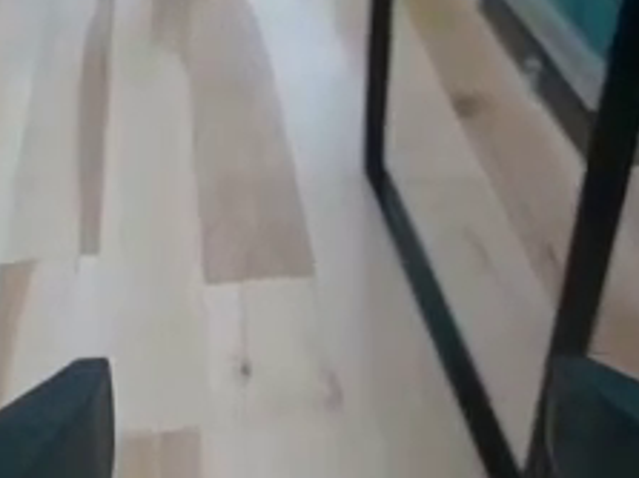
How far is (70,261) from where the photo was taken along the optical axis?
38.7cm

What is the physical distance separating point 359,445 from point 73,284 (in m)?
0.140

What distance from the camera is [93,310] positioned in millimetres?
364

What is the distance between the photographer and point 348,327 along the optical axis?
0.358 m

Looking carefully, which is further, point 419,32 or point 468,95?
point 419,32

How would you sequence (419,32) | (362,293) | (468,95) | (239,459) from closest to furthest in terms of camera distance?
(239,459), (362,293), (468,95), (419,32)

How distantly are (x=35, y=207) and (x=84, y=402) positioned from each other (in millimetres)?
345

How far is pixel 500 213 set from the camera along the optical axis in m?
0.412

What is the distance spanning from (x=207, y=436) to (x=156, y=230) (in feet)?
0.383

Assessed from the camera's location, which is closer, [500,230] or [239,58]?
[500,230]

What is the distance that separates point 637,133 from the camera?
0.651 ft

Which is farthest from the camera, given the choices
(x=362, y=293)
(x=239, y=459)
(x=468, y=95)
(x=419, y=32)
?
(x=419, y=32)

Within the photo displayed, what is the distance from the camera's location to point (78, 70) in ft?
1.687

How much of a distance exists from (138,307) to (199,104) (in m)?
0.153

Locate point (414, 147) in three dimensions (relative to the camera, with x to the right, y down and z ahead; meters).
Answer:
(0.044, -0.044, 0.450)

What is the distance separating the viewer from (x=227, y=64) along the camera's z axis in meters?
0.517

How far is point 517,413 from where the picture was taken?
326 millimetres

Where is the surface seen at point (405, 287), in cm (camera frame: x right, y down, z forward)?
(3.3, 1.9, 37.5)

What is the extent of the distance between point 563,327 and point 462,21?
352 millimetres

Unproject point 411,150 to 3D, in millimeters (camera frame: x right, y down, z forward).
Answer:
(43, -43, 450)

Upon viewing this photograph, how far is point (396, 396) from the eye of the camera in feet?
1.086

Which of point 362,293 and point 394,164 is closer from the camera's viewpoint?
point 362,293

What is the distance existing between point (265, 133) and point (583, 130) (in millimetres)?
274
